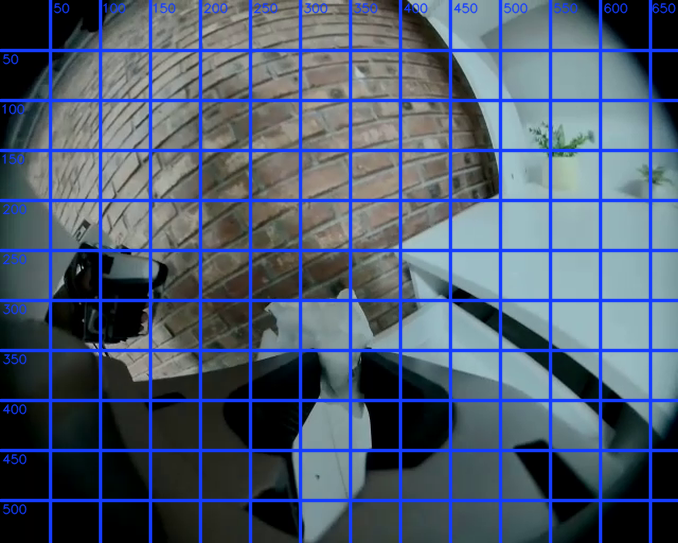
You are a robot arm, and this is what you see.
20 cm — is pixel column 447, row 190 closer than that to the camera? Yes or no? No.
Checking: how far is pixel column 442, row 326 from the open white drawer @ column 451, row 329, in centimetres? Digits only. 2.4
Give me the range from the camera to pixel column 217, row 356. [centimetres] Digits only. 36.8
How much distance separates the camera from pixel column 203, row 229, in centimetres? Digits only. 27.1
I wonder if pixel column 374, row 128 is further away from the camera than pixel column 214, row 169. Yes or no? Yes.
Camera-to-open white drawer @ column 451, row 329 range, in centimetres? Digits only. 25.8
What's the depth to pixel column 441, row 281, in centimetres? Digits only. 28.4
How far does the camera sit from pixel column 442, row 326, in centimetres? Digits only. 28.1
